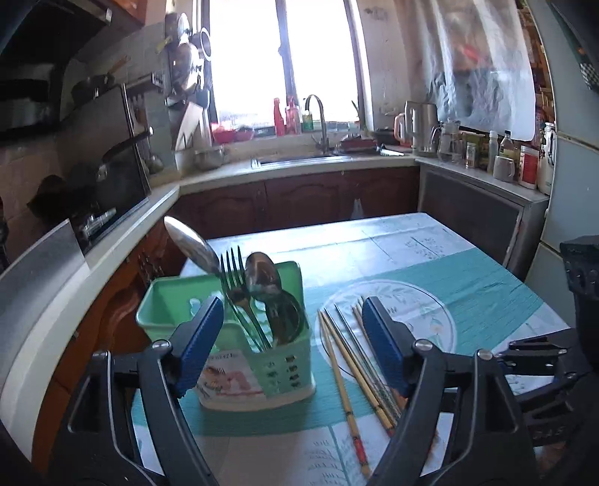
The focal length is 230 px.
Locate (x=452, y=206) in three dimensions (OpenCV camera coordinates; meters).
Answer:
(0.738, -0.143, 0.890)

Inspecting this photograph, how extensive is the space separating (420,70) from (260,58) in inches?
46.40

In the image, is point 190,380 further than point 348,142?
No

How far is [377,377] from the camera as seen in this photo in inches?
8.99

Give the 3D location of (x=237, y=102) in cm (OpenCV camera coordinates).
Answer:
(-40.4, -96.6, 143.0)

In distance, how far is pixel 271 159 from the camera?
1226 millimetres

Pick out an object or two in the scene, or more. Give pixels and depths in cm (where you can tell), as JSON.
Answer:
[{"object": "fork", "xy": [240, 295], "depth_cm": 19.6}, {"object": "sink", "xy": [300, 159]}, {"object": "fridge", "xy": [573, 187]}, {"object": "green plastic utensil holder", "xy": [258, 359], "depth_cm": 17.8}, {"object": "stove", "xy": [105, 209], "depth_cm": 59.5}]

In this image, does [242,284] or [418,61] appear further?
[418,61]

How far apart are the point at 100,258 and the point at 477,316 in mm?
713

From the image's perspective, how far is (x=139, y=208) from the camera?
69.2 centimetres

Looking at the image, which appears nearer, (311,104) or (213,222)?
(213,222)

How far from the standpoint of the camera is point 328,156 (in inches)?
46.94

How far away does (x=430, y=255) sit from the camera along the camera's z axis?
16.74 inches

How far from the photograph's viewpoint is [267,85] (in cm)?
141.5

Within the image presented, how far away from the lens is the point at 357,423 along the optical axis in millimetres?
179

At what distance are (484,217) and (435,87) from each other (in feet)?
3.42

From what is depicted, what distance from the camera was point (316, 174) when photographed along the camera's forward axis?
1.02 meters

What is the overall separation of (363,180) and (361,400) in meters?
1.02
